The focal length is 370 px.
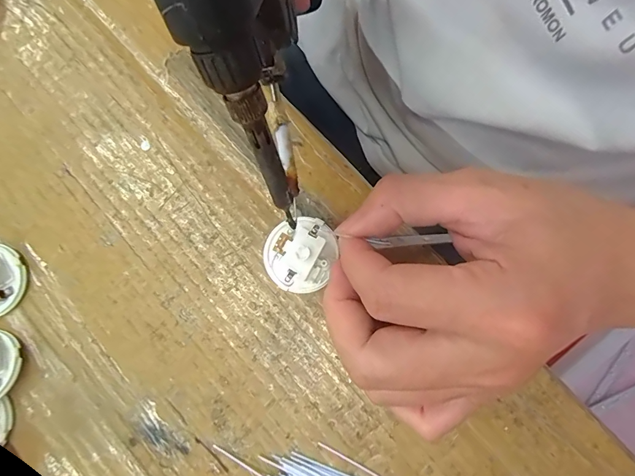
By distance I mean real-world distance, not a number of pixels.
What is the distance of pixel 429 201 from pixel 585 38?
0.408 feet

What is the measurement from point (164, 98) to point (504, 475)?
0.856ft

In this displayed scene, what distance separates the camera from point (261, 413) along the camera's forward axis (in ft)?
0.610

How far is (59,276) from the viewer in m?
0.195

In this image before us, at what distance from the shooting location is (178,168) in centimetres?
20.4

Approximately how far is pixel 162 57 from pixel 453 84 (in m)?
0.180

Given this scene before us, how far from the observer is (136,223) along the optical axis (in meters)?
0.199

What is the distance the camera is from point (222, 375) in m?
0.188

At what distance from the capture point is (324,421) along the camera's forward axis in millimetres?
184

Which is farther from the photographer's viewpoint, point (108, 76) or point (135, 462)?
point (108, 76)

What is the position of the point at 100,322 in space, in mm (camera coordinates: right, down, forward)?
(-113, 44, 192)

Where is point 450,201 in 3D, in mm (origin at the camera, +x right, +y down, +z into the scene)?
(54, -15, 154)

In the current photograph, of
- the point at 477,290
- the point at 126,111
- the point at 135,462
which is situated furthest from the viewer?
the point at 126,111

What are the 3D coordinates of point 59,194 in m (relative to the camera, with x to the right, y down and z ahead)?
(-0.142, -0.024, 0.202)

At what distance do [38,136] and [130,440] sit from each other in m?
0.172

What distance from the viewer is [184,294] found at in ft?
0.636

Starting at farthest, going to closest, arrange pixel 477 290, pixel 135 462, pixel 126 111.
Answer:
pixel 126 111, pixel 135 462, pixel 477 290

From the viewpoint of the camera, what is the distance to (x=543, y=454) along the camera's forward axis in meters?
0.180

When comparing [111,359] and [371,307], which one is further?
[111,359]

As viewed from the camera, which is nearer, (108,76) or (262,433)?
(262,433)

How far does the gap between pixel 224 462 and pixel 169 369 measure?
2.09 inches

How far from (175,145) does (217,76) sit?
4.43 inches

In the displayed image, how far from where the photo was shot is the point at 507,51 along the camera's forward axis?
0.724 feet
